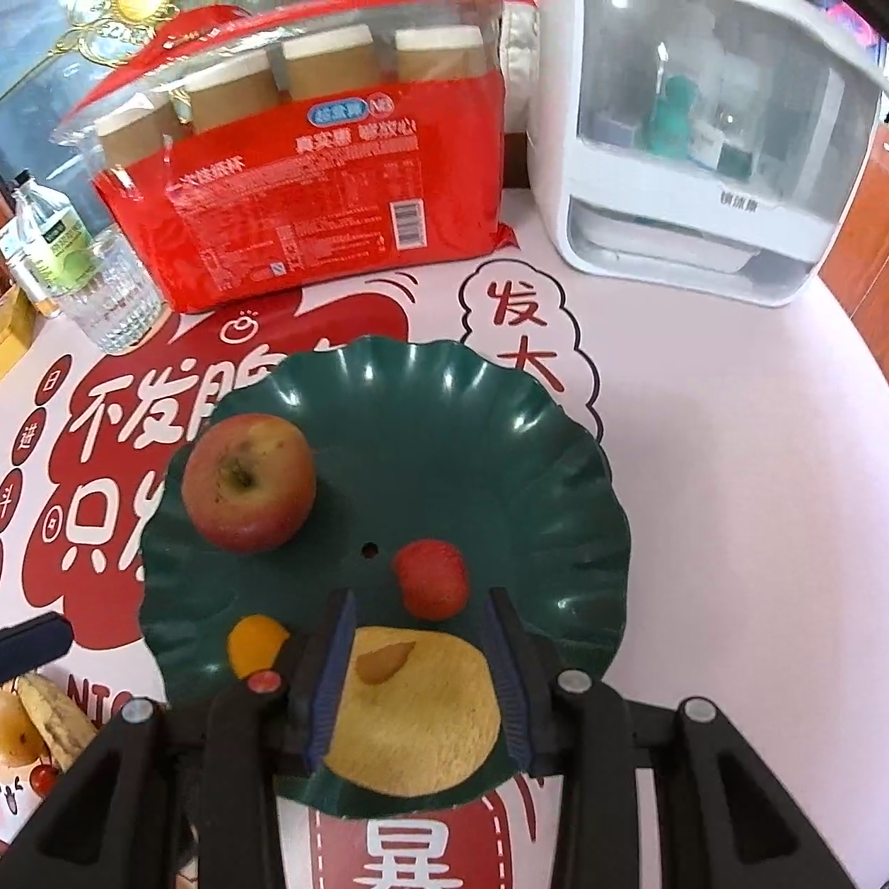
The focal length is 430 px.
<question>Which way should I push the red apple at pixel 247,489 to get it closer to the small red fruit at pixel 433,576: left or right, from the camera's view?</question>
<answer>right</answer>
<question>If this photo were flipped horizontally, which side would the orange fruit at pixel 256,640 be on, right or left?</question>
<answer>right</answer>
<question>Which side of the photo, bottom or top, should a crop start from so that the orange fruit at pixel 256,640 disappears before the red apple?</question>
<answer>bottom</answer>
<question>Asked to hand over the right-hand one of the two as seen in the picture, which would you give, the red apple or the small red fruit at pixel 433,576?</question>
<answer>the small red fruit</answer>
